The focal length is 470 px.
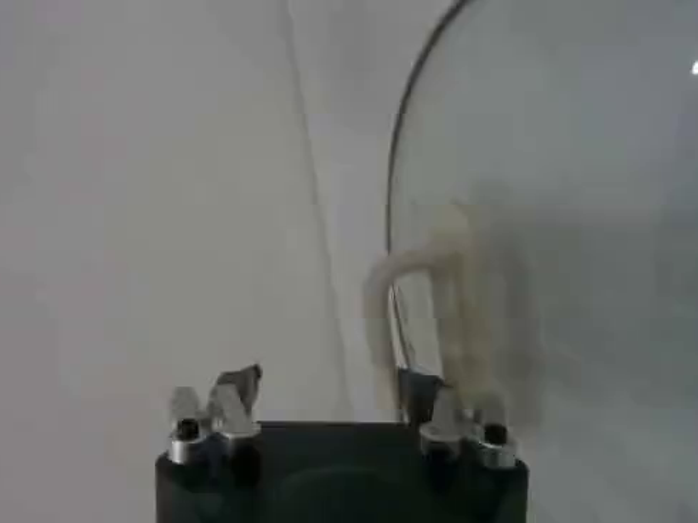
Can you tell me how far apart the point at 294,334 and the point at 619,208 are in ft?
1.506

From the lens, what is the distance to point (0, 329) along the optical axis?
0.479 m

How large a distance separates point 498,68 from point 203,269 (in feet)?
1.381

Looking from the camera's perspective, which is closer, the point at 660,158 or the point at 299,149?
the point at 660,158

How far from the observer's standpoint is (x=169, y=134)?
50.8 centimetres

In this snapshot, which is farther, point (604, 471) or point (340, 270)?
point (340, 270)

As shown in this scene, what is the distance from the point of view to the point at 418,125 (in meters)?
0.267

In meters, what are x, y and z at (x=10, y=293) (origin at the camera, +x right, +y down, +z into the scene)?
(-0.370, 0.035, 0.478)

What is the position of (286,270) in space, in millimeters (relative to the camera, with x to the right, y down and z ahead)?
(-77, 11, 567)

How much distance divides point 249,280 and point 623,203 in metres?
0.449

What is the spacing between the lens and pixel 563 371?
20.6 centimetres

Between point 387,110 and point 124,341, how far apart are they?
1.307ft

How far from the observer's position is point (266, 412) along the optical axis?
0.580 metres

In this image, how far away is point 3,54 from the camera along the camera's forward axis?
0.449m

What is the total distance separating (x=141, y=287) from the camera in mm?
519

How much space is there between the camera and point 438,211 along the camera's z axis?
0.271m

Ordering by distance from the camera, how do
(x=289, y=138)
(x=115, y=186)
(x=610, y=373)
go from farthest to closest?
(x=289, y=138) > (x=115, y=186) > (x=610, y=373)
